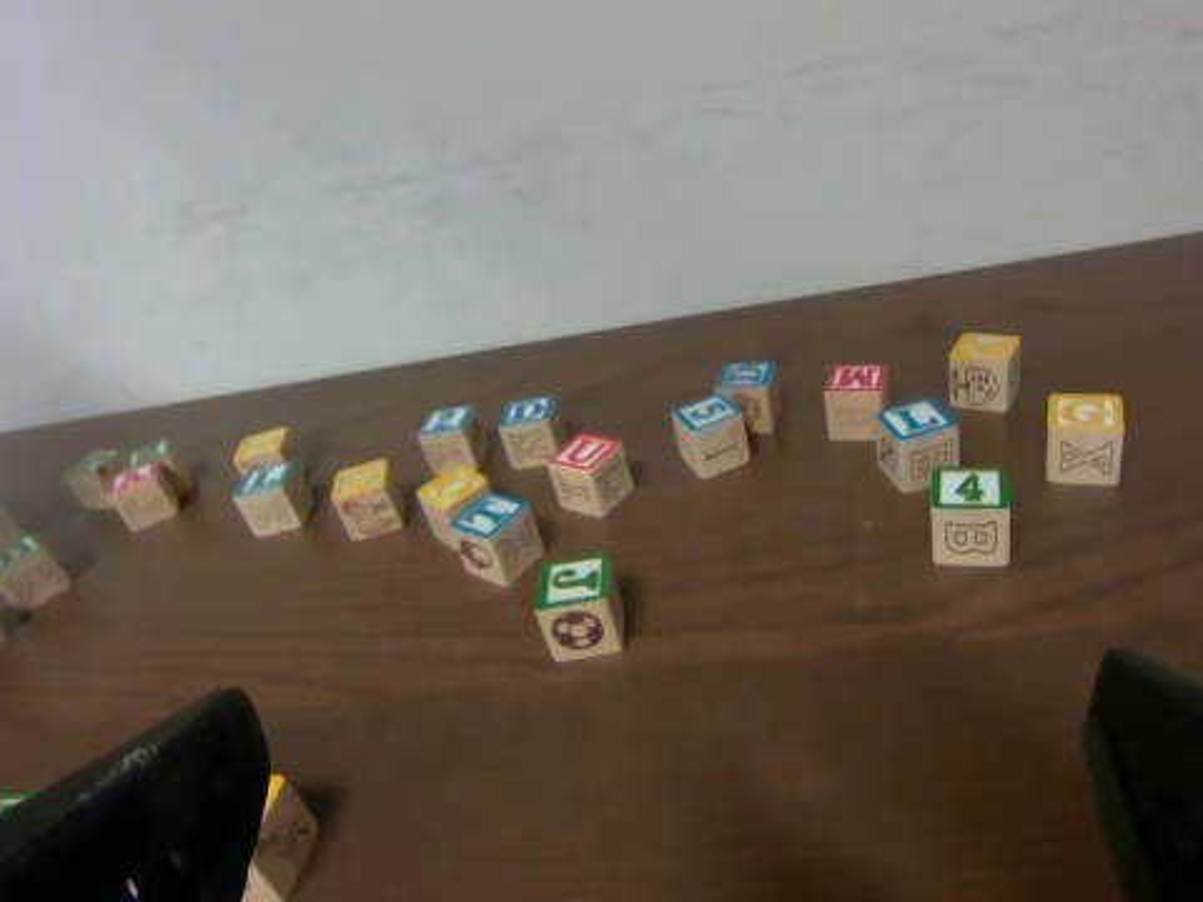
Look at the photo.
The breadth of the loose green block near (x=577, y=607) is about 0.034 meters.
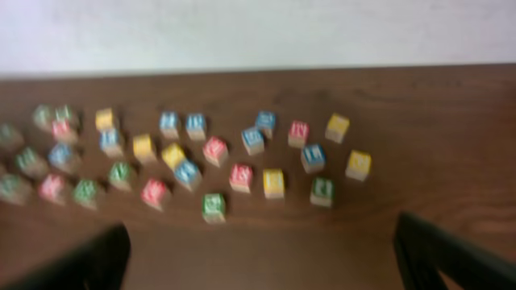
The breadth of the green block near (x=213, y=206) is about 0.035 meters.
